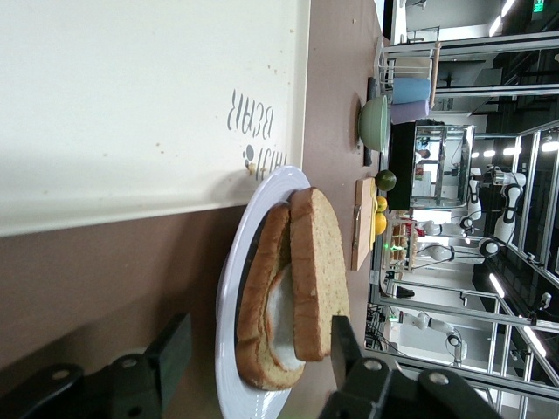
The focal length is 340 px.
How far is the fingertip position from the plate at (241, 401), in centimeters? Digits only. 9.8
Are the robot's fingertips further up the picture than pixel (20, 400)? yes
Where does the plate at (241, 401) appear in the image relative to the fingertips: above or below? below
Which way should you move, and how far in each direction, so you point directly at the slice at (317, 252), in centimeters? right 3.8, then up 2.2
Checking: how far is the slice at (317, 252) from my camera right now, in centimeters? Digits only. 26.8
